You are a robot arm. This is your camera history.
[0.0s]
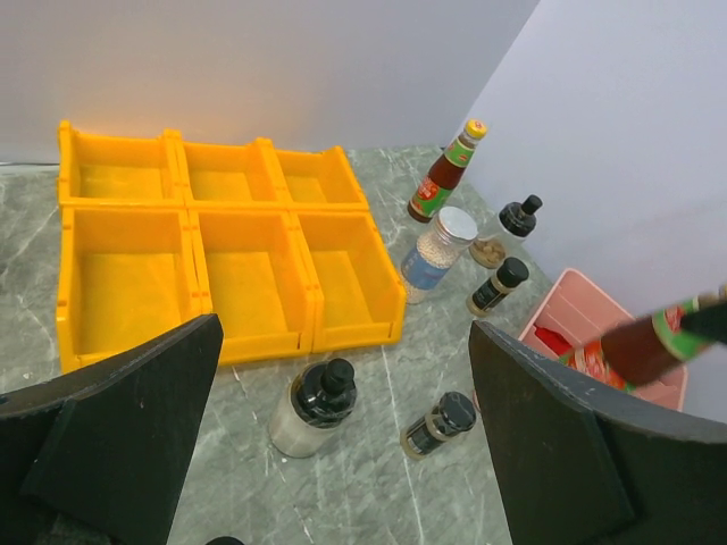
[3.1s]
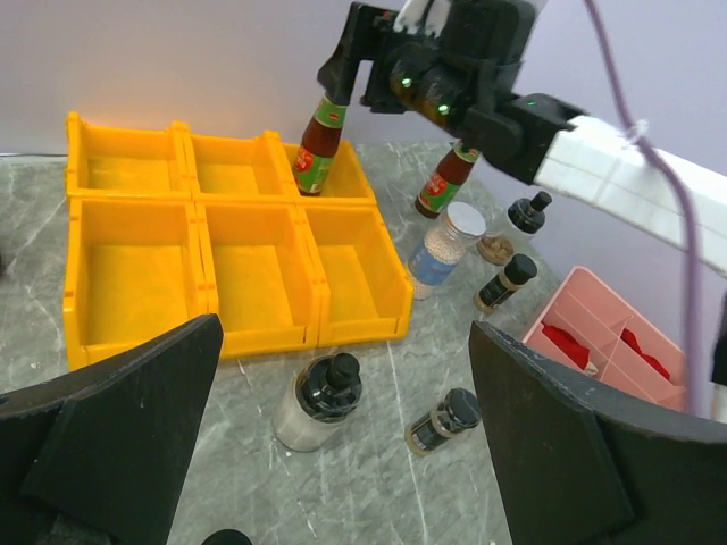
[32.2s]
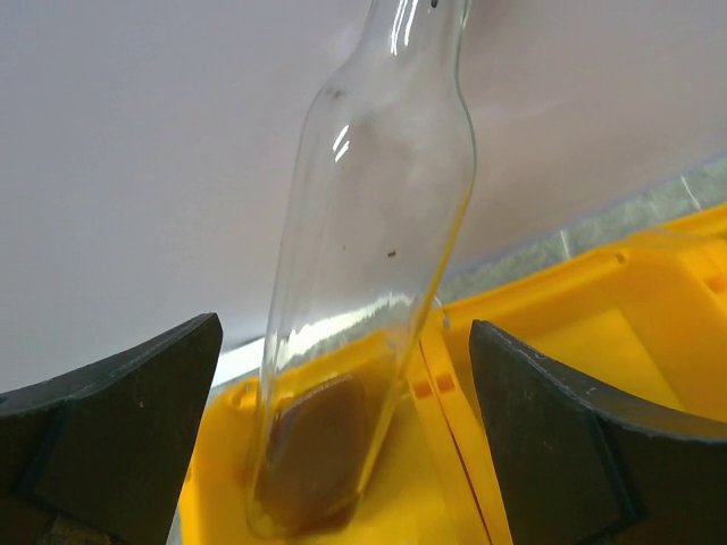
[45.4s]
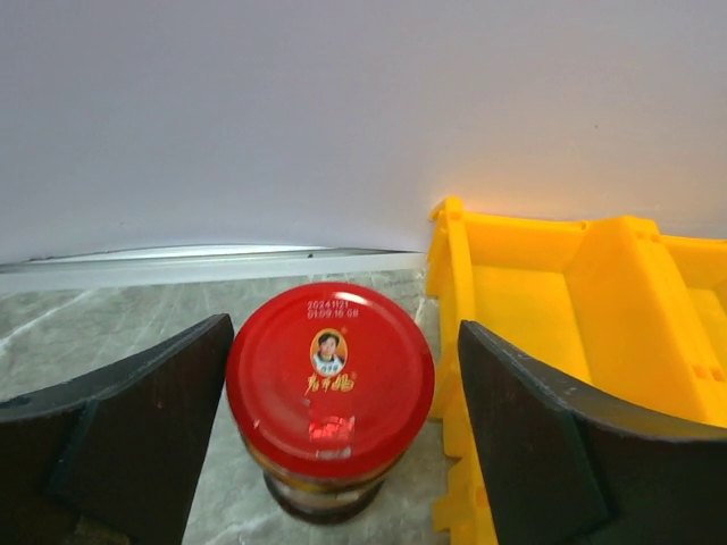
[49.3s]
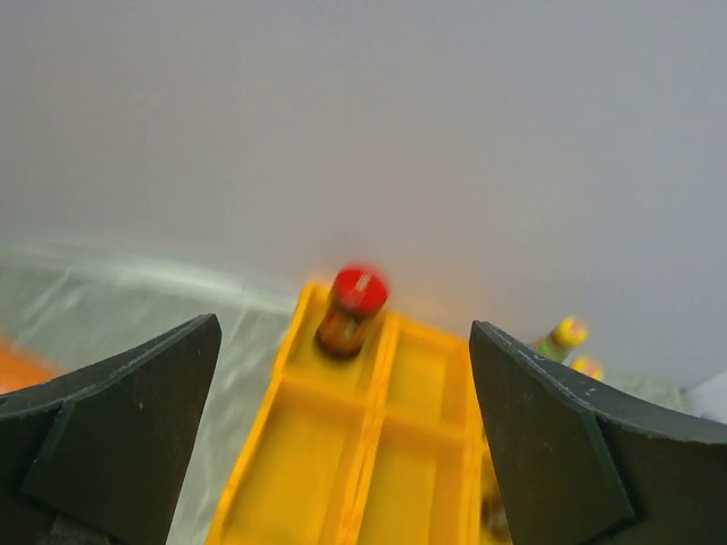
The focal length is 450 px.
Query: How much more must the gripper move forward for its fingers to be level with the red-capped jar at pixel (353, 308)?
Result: 21.4cm
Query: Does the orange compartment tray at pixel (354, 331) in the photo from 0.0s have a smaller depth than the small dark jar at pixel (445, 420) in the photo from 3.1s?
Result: no
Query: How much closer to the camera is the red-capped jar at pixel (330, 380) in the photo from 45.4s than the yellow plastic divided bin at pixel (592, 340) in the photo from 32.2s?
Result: 12.0cm
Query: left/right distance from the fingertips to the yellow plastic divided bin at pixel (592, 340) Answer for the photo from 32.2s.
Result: 13.2cm to the right
